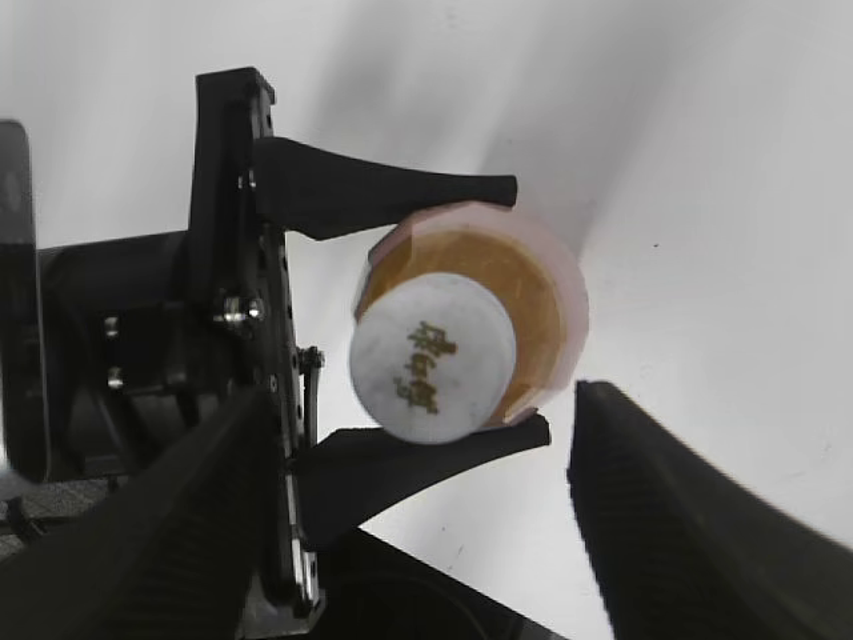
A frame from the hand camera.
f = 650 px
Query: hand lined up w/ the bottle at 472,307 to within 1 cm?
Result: No.
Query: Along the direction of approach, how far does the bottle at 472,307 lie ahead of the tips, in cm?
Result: 0.5 cm.
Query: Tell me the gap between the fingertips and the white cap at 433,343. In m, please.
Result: 0.018 m, roughly.
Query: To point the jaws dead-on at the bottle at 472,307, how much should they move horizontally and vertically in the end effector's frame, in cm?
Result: Move 0.9 cm to the right and 2.3 cm up.
